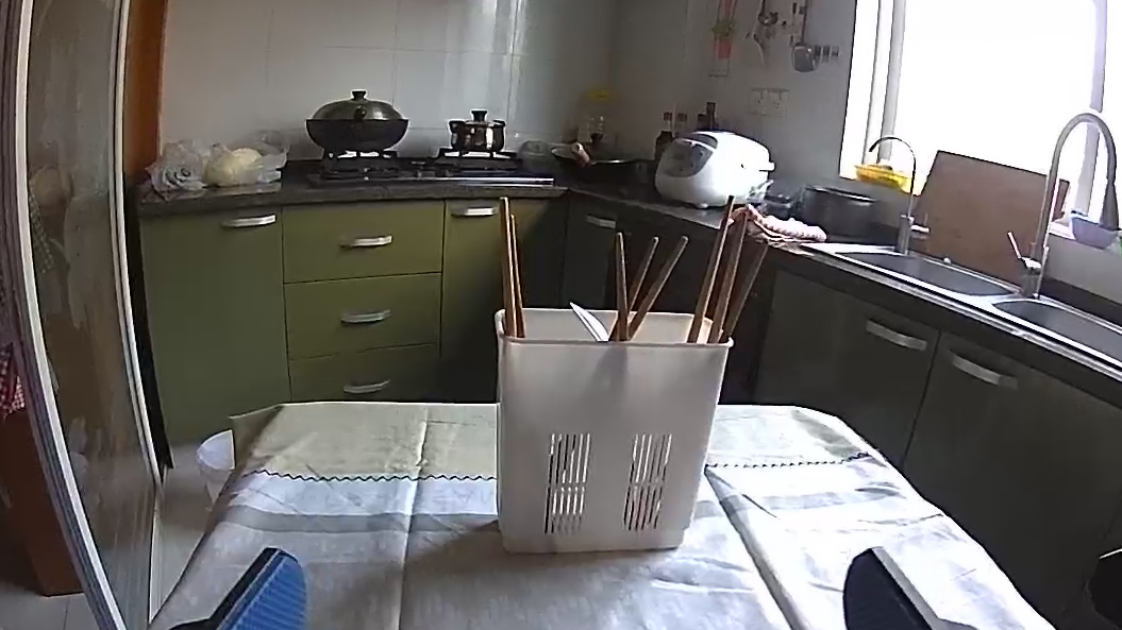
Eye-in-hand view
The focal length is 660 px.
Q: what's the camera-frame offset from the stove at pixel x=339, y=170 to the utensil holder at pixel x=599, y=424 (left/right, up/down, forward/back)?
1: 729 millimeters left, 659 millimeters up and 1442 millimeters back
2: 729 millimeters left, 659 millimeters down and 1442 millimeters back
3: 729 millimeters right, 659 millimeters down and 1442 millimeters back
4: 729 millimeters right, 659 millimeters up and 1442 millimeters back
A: 3
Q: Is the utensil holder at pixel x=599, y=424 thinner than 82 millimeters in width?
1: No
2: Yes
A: 1
